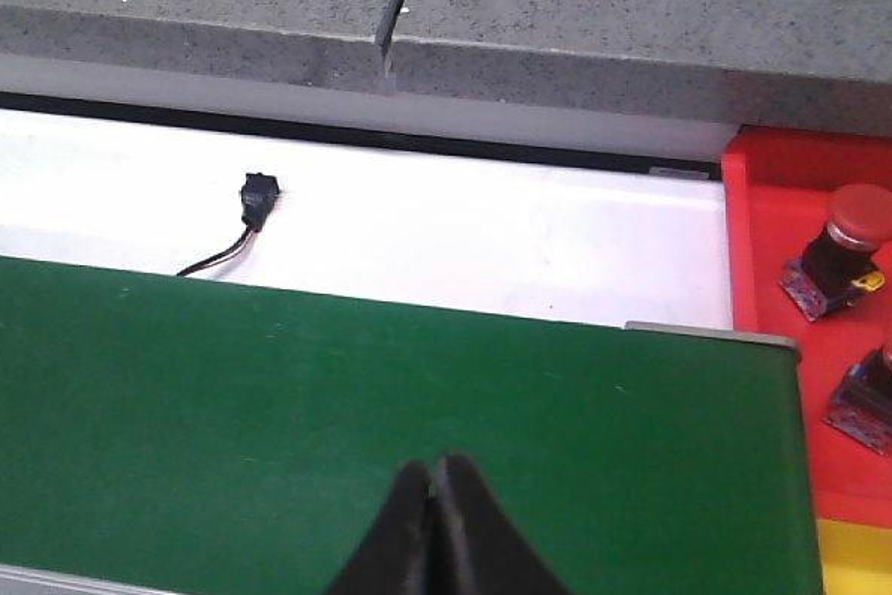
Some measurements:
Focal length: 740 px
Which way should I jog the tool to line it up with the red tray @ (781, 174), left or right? right
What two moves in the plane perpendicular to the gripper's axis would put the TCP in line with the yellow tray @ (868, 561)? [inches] right 7.8 in and down 6.1 in
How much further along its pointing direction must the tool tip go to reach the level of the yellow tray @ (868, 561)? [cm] 18.4 cm
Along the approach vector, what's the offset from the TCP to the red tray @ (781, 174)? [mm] 376 mm
